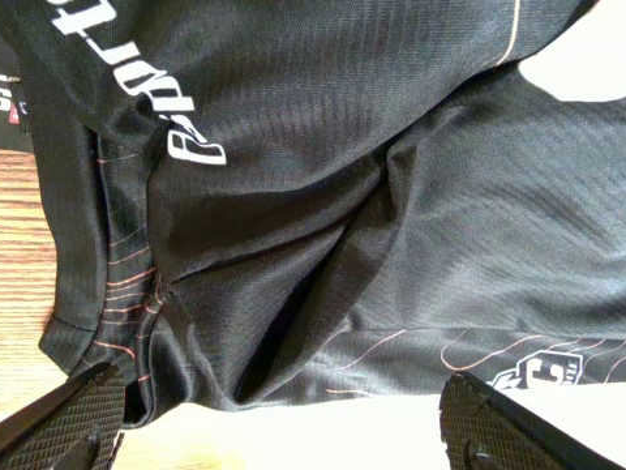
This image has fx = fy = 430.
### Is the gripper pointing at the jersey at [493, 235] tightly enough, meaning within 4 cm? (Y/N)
N

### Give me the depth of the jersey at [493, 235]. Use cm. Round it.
about 12 cm

